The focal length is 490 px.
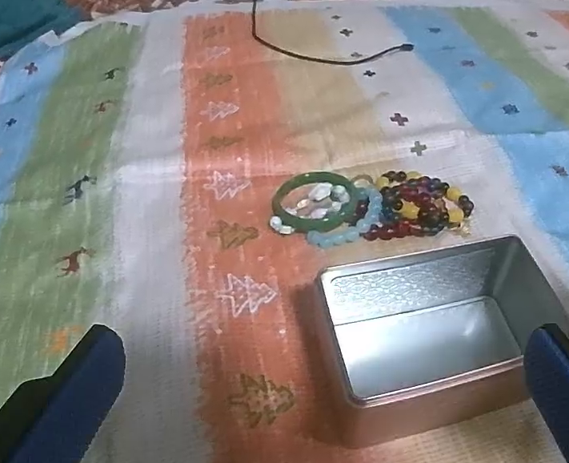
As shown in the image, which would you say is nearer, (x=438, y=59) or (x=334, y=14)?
(x=438, y=59)

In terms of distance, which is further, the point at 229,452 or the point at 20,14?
the point at 20,14

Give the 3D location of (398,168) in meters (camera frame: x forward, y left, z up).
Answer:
(0.459, -0.109, 0.060)

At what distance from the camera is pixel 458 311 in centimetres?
33.8

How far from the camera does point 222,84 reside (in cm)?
57.0

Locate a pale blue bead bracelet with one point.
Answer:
(348, 230)

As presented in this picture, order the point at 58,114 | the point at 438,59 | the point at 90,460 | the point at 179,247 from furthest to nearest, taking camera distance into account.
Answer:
the point at 438,59, the point at 58,114, the point at 179,247, the point at 90,460

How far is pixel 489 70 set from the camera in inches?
23.34

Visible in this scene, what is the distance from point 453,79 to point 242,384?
0.46m

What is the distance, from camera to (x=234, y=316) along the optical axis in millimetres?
341

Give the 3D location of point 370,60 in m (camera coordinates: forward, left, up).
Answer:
(0.610, -0.112, 0.223)

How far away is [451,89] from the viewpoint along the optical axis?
556mm

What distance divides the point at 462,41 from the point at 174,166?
1.549 feet

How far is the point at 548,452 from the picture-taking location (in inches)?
10.00

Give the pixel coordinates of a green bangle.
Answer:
(312,202)

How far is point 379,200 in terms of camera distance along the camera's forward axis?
1.397 feet

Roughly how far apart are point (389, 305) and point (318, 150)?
20.2 cm

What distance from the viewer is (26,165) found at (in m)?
0.48

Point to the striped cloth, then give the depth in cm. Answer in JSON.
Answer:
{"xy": [60, 226], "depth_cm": 41.1}

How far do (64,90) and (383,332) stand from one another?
0.50m
